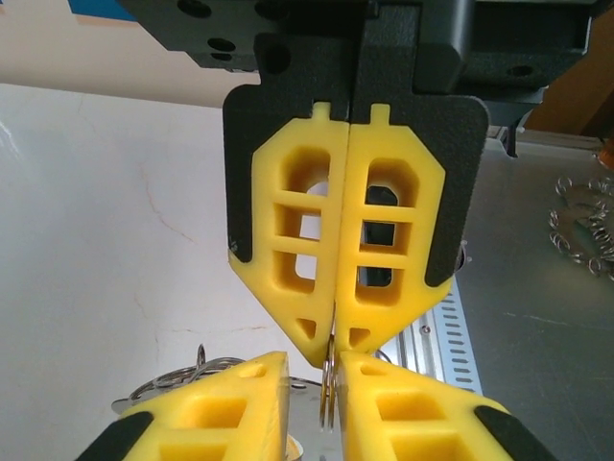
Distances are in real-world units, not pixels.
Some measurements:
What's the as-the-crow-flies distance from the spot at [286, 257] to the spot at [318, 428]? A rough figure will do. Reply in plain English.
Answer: The vector from the spot at [286, 257] to the spot at [318, 428] has a length of 33 centimeters.
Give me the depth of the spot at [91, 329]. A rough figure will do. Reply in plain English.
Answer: The z-distance from the camera to the spot at [91, 329] is 41 centimeters.
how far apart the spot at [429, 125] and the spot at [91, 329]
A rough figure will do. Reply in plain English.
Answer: distance from the spot at [429, 125] to the spot at [91, 329] is roughly 44 centimeters
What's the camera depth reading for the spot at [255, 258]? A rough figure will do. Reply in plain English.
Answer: The range from the camera to the spot at [255, 258] is 9 centimeters.
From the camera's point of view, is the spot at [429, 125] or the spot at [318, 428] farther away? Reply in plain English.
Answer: Of the spot at [318, 428] and the spot at [429, 125], the one farther from the camera is the spot at [318, 428].
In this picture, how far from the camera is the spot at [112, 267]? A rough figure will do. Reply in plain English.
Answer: Judging by eye, the spot at [112, 267] is 46 centimeters from the camera.
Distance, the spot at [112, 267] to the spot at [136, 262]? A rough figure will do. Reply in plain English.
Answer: The direct distance between the spot at [112, 267] and the spot at [136, 262] works out to 3 centimeters.
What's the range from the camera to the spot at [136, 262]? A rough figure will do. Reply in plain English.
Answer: The camera is separated from the spot at [136, 262] by 47 centimeters.
